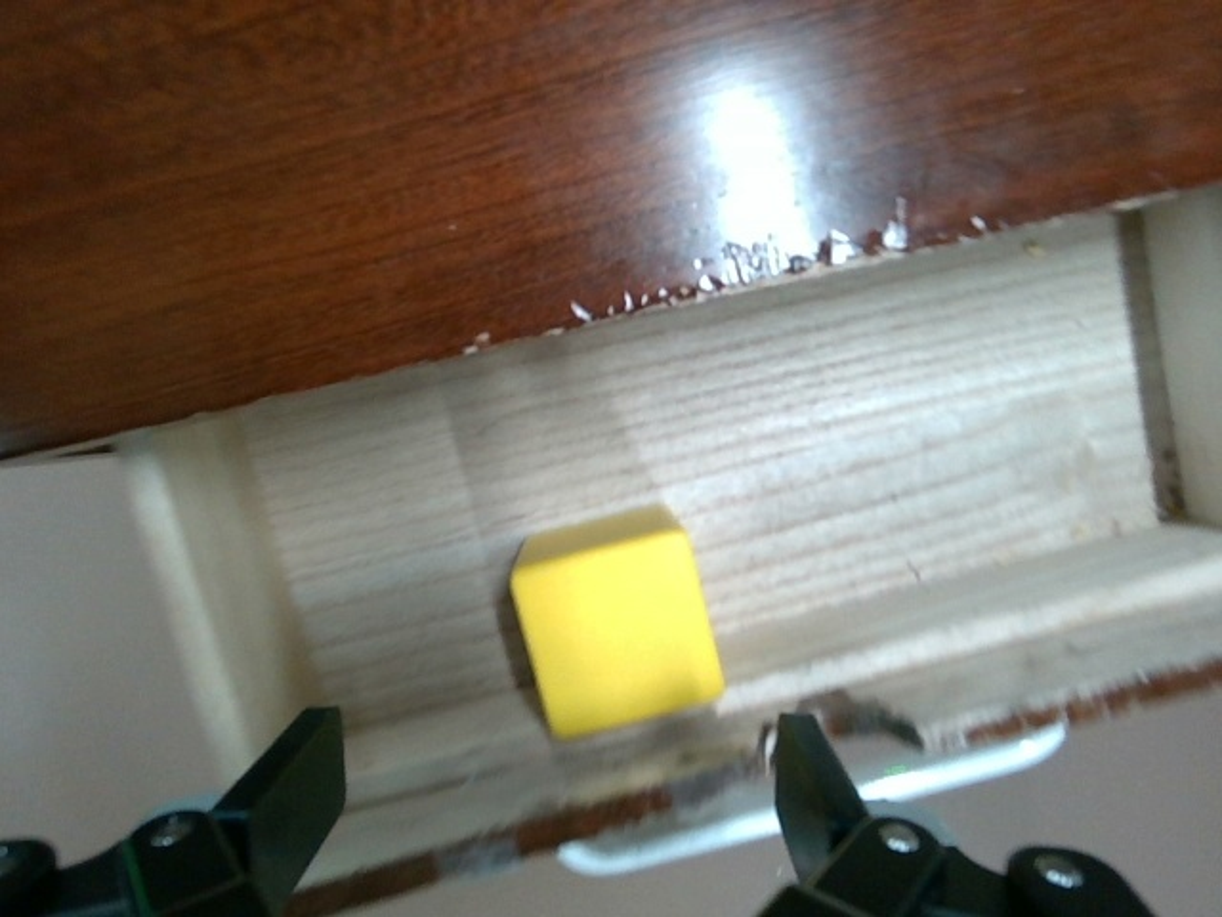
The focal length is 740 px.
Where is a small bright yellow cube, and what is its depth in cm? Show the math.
Pixel: (608, 600)
Opposite edges: (527, 643), (703, 598)
Size in pixels = sqrt((703 - 527)**2 + (643 - 598)**2) = 182 px
Physical size ~ 4.9 cm
Depth = focal length * physical size / size in pixels = 740 * 4.9 / 182 = 19.9 cm
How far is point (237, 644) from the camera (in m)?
0.20
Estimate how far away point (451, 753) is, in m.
0.22
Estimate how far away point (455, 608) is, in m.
0.24
